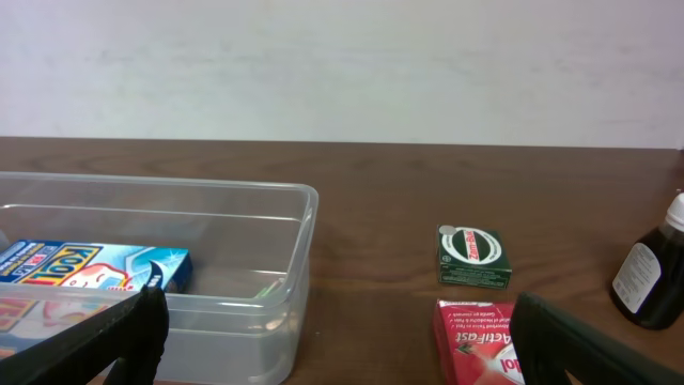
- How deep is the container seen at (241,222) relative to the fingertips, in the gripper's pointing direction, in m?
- 0.200 m
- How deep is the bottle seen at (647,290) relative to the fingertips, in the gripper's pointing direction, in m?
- 0.145 m
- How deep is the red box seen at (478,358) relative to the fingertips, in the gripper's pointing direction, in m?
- 0.088 m
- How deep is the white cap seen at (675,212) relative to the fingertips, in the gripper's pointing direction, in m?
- 0.154 m
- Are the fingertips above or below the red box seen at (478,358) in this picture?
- Above
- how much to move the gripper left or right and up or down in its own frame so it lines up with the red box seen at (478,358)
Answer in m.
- 0.090 m right, 0.121 m down
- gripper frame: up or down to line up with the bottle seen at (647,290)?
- Down
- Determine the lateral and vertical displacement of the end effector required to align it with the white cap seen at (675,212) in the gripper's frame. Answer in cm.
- 24.7 cm right, 4.8 cm down
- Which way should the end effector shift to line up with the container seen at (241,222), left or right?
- Left
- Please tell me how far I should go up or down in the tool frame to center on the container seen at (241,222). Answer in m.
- 0.084 m down
